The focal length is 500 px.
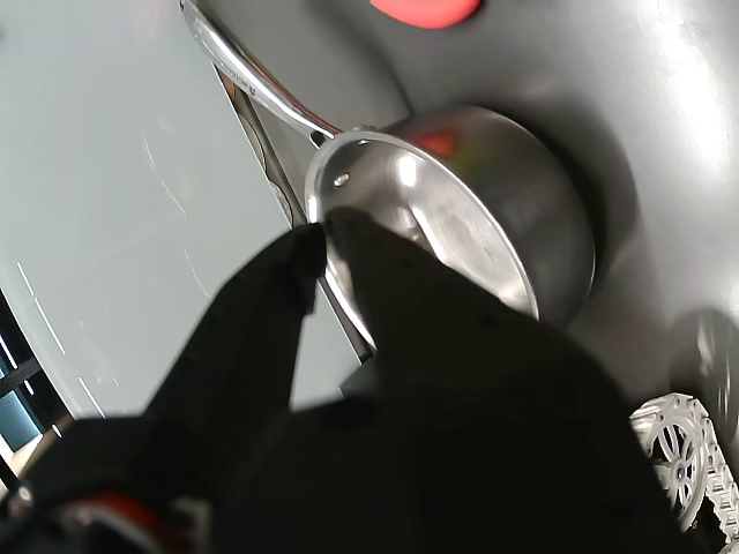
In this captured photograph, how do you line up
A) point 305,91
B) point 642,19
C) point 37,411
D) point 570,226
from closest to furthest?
1. point 642,19
2. point 570,226
3. point 305,91
4. point 37,411

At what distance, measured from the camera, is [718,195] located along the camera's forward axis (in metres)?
0.22

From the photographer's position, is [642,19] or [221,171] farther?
[221,171]

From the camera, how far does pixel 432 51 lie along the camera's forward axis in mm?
329

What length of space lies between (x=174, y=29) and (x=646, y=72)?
560 millimetres

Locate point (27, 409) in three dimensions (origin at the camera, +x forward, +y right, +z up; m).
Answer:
(3.509, -2.982, -1.164)

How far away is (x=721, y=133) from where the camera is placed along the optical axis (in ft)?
0.65

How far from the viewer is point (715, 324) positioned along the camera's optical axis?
255mm

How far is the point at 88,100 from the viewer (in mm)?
491

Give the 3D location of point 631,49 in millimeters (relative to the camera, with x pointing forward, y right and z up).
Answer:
(215, 152, 129)

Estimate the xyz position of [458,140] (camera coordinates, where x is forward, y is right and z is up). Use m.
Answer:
(0.272, 0.058, 0.080)

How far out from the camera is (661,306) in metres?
0.29

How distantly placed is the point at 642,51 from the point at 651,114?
39mm

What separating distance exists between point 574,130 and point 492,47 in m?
0.08

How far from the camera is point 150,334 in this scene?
0.56 m

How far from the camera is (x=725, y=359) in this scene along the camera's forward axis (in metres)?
0.26

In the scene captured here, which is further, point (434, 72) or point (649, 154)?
point (434, 72)

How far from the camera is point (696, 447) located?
275mm

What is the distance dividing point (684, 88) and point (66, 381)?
2.096 ft

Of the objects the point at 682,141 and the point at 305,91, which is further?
the point at 305,91

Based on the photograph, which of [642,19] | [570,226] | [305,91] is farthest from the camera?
[305,91]

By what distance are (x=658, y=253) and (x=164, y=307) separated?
0.52m

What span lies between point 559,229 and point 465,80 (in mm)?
130
